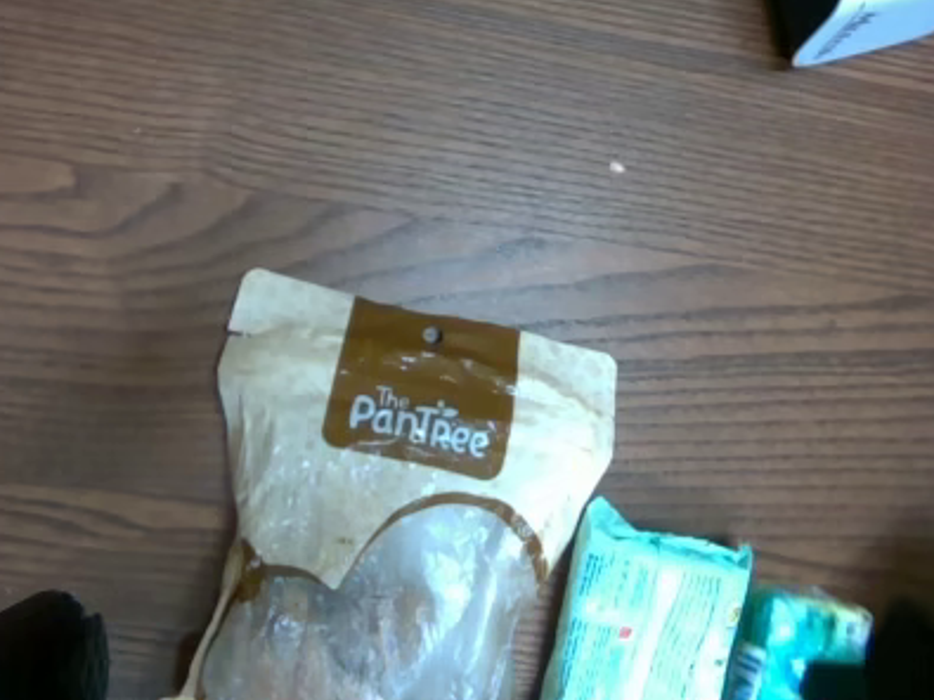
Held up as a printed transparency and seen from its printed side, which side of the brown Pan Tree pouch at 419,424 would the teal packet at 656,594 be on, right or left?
right
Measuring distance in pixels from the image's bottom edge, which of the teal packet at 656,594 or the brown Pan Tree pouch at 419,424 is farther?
the brown Pan Tree pouch
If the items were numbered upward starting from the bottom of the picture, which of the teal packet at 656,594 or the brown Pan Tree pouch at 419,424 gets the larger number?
the brown Pan Tree pouch
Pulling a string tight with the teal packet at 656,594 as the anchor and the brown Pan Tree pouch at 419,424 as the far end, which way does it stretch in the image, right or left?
left
